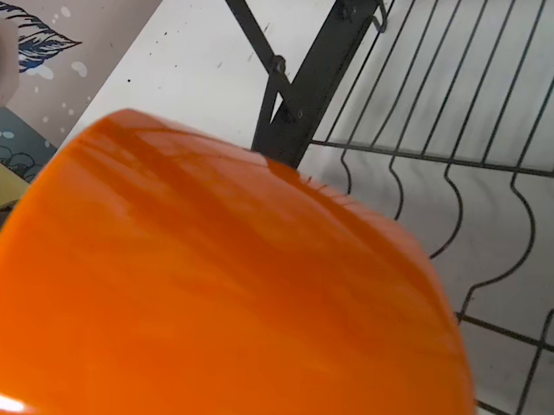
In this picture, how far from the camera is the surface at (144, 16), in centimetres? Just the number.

69.9

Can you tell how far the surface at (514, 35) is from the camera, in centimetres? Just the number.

33.3

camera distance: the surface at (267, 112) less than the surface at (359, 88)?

Yes.

